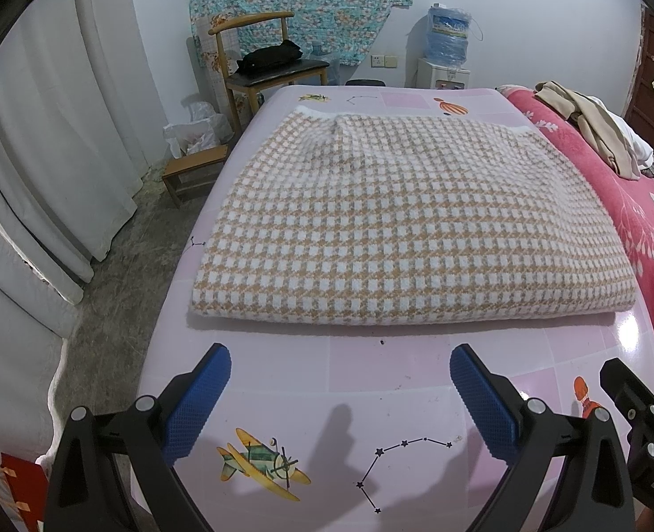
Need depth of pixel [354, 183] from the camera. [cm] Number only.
22.9
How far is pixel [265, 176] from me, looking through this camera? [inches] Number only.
10.2
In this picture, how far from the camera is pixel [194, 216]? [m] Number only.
1.032
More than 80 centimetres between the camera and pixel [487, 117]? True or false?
false
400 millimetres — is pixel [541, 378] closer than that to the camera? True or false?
true
